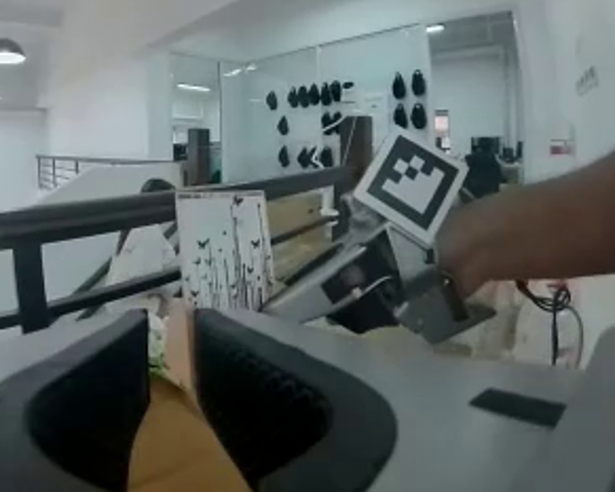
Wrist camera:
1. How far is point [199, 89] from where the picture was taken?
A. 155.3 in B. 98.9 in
A
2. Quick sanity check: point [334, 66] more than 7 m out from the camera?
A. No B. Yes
A
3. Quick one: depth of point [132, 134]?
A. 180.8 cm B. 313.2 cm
B
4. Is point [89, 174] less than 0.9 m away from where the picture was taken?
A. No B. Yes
A
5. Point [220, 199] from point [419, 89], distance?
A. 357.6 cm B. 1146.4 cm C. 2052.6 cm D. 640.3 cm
A
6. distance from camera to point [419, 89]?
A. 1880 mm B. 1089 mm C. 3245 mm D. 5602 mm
C
